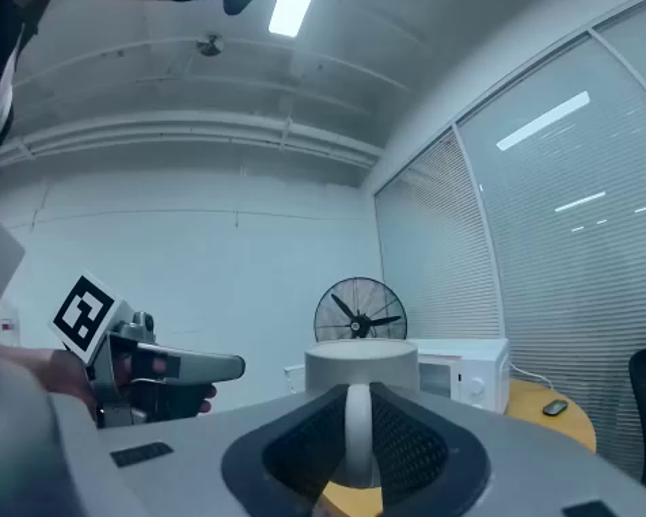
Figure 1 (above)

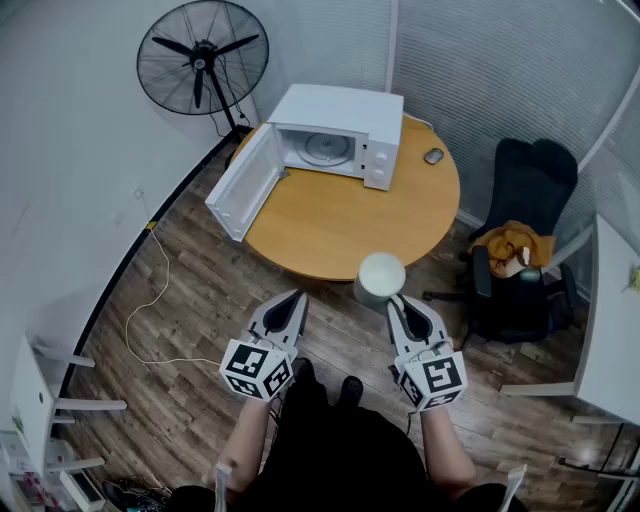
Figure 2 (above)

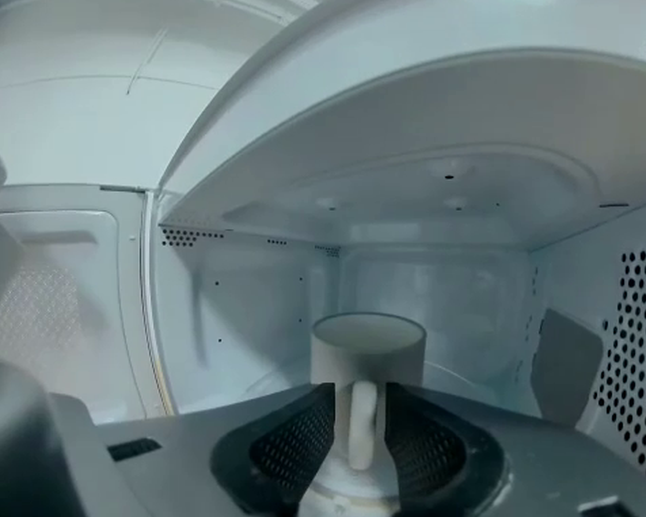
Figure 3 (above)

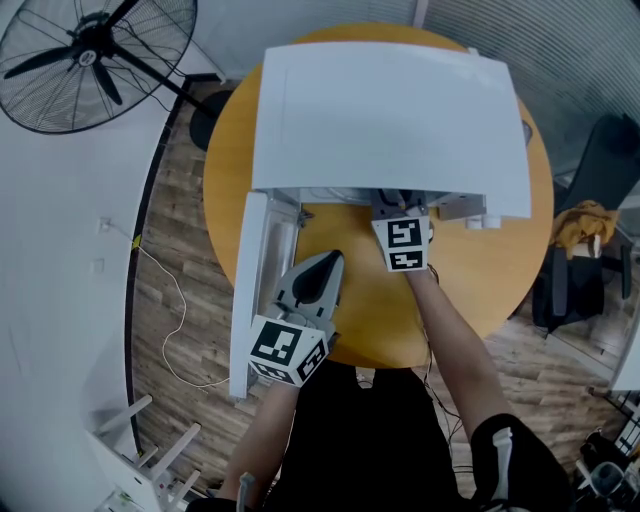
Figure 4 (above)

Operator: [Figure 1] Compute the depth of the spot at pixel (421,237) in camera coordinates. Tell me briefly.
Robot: Looks like 1.5 m.
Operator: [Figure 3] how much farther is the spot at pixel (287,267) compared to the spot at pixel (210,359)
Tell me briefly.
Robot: Close to 0.1 m.
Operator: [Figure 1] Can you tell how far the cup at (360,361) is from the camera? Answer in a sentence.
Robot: It's roughly 0.1 m from the lens.
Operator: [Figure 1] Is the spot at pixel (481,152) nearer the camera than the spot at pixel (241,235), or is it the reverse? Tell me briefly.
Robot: The spot at pixel (481,152), I think.
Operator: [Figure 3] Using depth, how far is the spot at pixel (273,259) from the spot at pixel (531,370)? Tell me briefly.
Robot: Roughly 0.3 m.
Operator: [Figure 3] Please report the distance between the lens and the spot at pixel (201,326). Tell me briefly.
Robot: 0.2 m or so.
